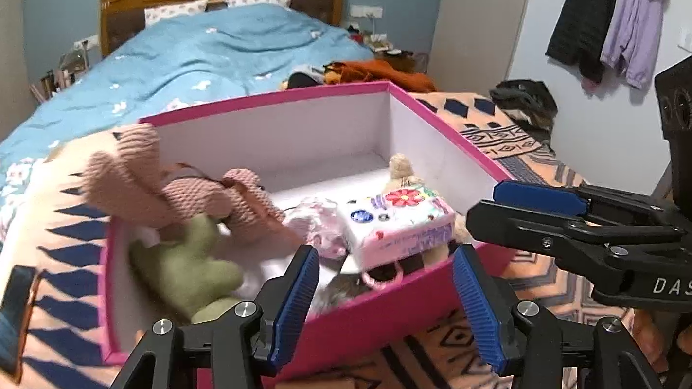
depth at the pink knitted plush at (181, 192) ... 187 mm.
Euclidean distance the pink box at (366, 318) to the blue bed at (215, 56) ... 1251 mm.
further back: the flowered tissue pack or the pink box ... The flowered tissue pack.
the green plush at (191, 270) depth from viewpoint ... 153 mm.
